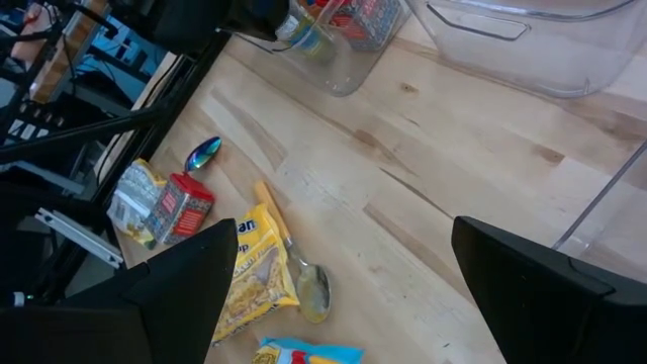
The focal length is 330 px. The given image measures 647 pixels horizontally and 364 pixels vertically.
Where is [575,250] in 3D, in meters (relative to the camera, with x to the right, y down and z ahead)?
(0.175, 0.048, 0.225)

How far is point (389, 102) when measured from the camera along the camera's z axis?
1.137ft

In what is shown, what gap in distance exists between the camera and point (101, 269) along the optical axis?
0.626m

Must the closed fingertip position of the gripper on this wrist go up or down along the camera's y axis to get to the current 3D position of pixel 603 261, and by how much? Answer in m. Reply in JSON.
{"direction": "down", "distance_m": 0.035}

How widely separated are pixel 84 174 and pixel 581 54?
2.071m

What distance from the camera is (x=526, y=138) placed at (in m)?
0.263

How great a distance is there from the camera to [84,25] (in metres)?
1.294

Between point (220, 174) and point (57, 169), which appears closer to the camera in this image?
point (220, 174)

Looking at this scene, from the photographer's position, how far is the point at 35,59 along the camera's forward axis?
134.8cm

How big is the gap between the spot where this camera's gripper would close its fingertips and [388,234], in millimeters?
203

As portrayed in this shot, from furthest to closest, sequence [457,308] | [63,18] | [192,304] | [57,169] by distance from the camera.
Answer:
[57,169] → [63,18] → [457,308] → [192,304]

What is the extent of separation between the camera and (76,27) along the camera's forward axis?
127.5 centimetres

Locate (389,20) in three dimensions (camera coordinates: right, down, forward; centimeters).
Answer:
(7.3, -17.1, 35.2)

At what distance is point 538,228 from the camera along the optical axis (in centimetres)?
24.0

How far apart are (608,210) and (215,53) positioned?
22.53 inches

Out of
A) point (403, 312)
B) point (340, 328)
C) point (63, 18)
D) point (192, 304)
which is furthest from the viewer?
point (63, 18)

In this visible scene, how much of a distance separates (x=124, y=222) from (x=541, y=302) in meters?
0.561

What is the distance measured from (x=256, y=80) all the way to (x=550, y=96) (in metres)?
0.370

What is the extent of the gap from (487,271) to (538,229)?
18.4cm

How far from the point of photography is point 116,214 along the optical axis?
20.47 inches

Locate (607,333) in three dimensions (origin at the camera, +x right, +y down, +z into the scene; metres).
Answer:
(0.053, 0.028, 0.060)

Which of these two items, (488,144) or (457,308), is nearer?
(457,308)

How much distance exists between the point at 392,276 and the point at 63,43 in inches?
61.12

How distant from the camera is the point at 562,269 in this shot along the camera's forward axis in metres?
0.072

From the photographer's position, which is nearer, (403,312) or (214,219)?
(403,312)

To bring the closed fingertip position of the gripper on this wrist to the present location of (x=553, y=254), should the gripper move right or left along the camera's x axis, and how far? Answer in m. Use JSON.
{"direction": "right", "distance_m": 0.047}

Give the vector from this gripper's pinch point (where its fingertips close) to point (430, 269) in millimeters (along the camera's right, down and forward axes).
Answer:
(80, 56, 165)
